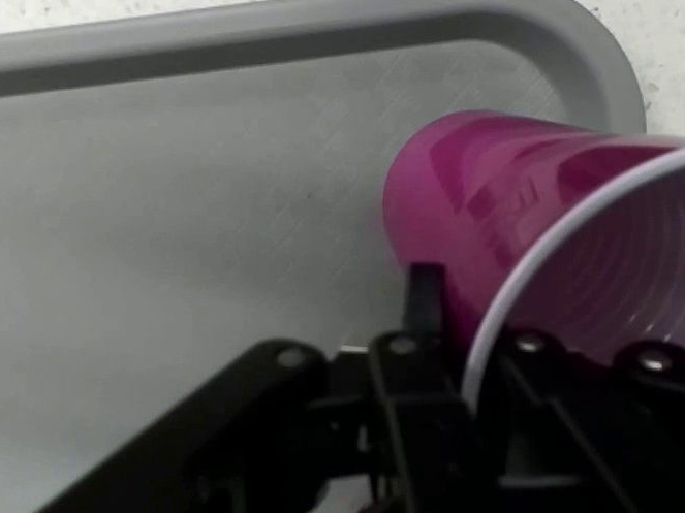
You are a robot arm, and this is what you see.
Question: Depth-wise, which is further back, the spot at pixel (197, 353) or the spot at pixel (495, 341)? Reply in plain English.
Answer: Of the two, the spot at pixel (197, 353) and the spot at pixel (495, 341), the farther is the spot at pixel (197, 353).

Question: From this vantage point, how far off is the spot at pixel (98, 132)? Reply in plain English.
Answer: In camera coordinates, the spot at pixel (98, 132) has a depth of 25.8 centimetres.

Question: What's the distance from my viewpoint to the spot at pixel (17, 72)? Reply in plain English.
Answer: The picture puts the spot at pixel (17, 72) at a depth of 24.1 centimetres.

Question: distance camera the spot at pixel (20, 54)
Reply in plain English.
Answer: Looking through the camera, the spot at pixel (20, 54) is about 23.5 centimetres away.

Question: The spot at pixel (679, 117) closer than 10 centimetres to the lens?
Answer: no

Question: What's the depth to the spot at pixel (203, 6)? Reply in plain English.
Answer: The spot at pixel (203, 6) lies at roughly 24.9 centimetres from the camera.

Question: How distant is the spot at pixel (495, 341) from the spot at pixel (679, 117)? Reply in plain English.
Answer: The vector from the spot at pixel (679, 117) to the spot at pixel (495, 341) has a length of 17.4 centimetres.

